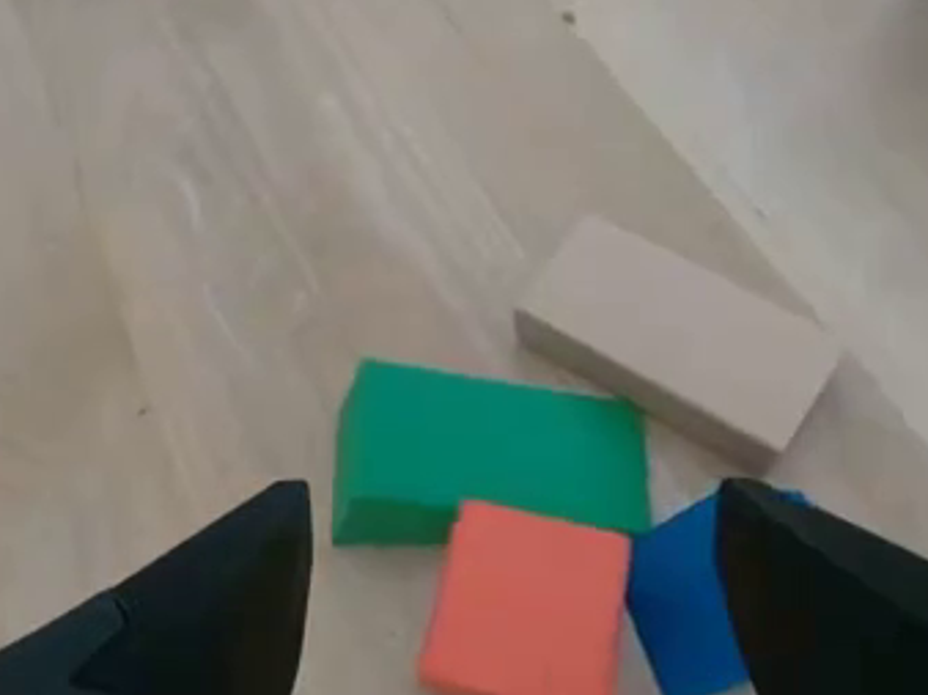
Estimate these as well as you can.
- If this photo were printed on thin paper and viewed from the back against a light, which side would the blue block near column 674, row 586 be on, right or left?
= left
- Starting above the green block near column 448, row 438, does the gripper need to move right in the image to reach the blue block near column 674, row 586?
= yes
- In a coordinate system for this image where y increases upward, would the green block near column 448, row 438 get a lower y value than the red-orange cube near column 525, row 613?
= no
